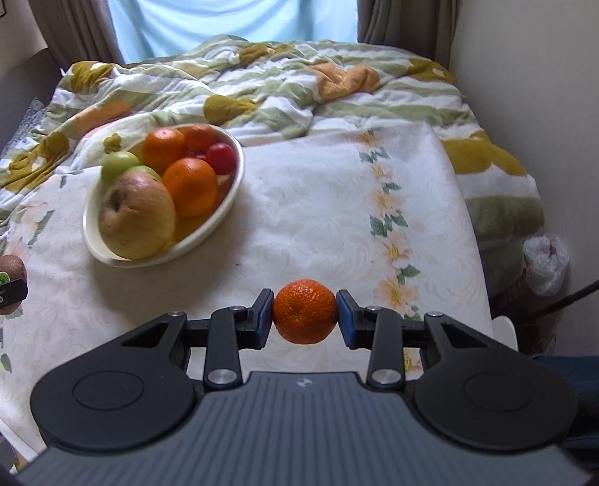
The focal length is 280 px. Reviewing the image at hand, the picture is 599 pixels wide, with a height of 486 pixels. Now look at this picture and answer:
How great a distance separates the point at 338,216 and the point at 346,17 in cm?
136.1

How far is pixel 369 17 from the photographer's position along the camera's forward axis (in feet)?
3.229

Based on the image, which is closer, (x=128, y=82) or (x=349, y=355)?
(x=349, y=355)

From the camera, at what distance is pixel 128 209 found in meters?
0.175

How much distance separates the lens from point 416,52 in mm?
1060

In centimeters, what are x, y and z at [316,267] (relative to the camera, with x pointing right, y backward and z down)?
(1.2, -23.4, 3.1)

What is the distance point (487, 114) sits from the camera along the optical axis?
2.553 ft

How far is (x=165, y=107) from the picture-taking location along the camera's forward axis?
731mm

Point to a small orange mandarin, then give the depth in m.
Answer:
(305, 316), 0.118 m

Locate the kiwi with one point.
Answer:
[11,267]

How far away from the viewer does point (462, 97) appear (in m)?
0.685

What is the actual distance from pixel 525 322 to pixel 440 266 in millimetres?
625

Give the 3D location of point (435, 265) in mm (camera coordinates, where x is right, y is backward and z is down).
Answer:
(116, -224, 31)

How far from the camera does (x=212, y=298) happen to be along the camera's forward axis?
0.727 ft

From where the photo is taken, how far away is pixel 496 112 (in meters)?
0.717

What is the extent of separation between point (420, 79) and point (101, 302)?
993 mm

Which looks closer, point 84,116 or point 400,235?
point 400,235

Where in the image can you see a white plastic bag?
[546, 261]

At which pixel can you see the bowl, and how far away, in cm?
(154,260), 20.4 cm

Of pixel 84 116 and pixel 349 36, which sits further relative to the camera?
pixel 349 36

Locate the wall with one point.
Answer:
[524,93]

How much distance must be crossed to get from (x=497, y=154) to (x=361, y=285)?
1.380 ft
